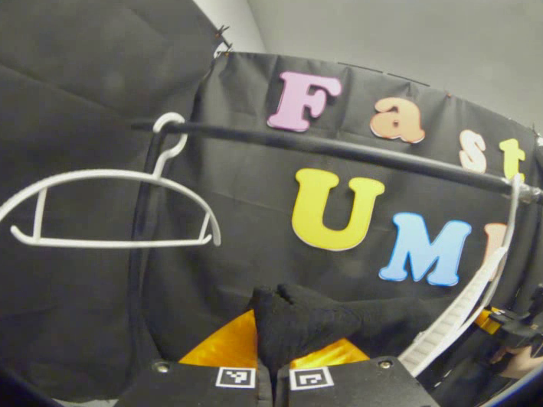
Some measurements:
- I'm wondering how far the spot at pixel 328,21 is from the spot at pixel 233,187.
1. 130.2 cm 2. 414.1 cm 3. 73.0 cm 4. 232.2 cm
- 4. 232.2 cm
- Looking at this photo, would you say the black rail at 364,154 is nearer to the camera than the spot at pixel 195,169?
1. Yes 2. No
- 1. Yes
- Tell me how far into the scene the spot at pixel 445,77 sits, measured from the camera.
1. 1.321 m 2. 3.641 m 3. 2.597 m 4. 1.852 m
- 4. 1.852 m
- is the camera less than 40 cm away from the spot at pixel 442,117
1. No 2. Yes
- 1. No
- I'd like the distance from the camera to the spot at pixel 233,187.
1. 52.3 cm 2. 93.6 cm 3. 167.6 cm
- 2. 93.6 cm
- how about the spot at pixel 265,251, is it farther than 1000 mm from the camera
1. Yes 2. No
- 2. No
